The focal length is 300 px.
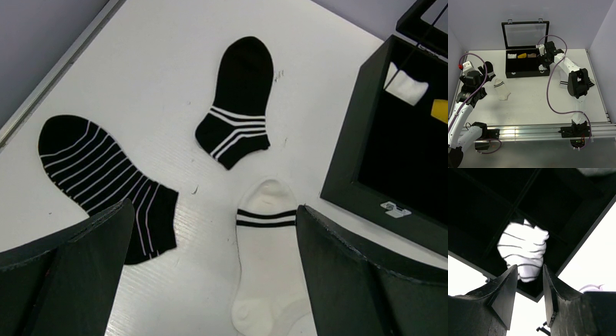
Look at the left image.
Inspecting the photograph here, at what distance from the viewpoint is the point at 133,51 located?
0.422m

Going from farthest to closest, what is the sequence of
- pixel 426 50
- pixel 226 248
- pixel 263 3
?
pixel 263 3 → pixel 426 50 → pixel 226 248

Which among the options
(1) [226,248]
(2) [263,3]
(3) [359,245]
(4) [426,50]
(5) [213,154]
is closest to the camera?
(3) [359,245]

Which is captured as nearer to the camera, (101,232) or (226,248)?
(101,232)

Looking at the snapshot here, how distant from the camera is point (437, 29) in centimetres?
41.1

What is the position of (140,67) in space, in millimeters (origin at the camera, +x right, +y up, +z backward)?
(-115, 138, -416)

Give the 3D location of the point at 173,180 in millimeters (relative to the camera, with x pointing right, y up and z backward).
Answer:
(-62, -15, -376)

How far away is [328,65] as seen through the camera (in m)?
0.477

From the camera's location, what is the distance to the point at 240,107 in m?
0.419

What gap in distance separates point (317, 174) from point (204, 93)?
0.192 meters

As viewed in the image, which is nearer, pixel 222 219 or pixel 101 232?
pixel 101 232

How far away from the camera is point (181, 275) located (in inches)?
13.50

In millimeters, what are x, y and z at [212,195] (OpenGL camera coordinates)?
(-14, -34, -379)

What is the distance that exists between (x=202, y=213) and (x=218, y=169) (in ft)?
0.200

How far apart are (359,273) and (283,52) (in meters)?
0.445

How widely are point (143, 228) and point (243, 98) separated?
21.8 centimetres

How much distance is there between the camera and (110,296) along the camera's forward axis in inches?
4.77

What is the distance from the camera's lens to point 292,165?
41.2 centimetres

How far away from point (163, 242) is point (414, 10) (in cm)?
43.8

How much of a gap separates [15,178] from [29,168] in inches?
0.70

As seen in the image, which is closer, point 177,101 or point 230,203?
point 230,203

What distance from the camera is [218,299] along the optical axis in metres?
0.342

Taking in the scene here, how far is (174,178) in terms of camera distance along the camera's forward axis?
37.7cm
